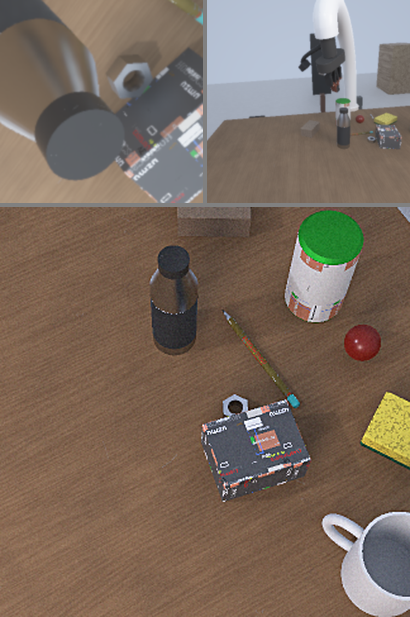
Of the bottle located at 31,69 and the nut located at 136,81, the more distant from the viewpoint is the nut.
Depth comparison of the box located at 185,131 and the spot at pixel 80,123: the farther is the box located at 185,131.
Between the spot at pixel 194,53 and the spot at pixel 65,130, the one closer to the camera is the spot at pixel 65,130.
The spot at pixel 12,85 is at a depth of 20 centimetres.
